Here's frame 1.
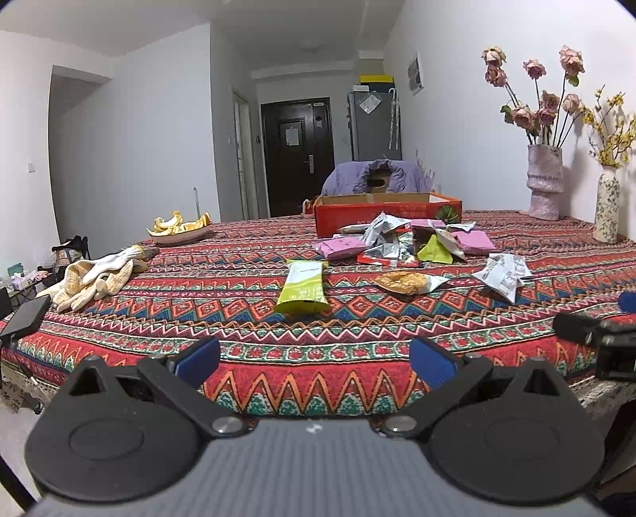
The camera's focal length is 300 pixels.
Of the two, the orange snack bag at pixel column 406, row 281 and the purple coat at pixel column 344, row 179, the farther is the purple coat.
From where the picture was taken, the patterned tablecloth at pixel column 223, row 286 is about 0.40 m away.
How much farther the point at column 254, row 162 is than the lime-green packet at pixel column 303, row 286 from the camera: 4.04 m.
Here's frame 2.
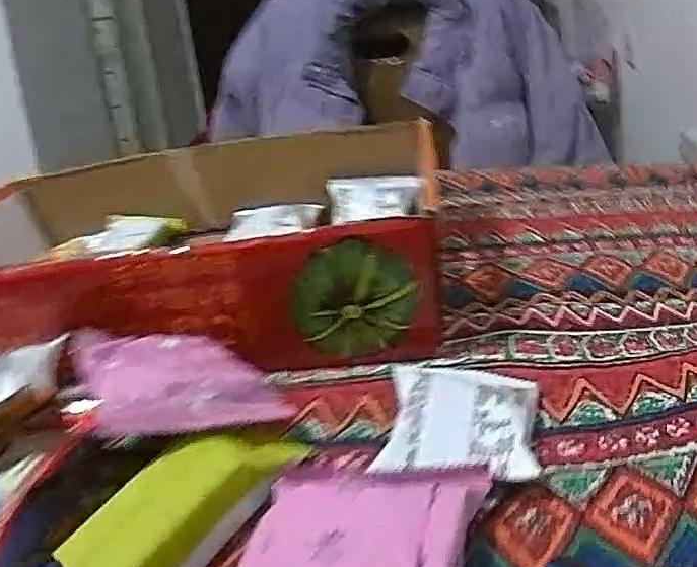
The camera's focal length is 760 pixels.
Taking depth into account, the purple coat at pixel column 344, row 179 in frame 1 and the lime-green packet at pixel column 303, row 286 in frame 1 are 1.27 m apart.
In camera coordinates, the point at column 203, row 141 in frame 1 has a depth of 2.69 m.
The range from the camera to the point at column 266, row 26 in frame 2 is 1.24 m.
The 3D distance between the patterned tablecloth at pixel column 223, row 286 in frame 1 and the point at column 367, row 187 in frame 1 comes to 1.25 m.
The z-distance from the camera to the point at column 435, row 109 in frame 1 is 1.87 m.
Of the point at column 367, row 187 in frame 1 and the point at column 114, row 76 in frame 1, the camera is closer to the point at column 367, row 187 in frame 1.
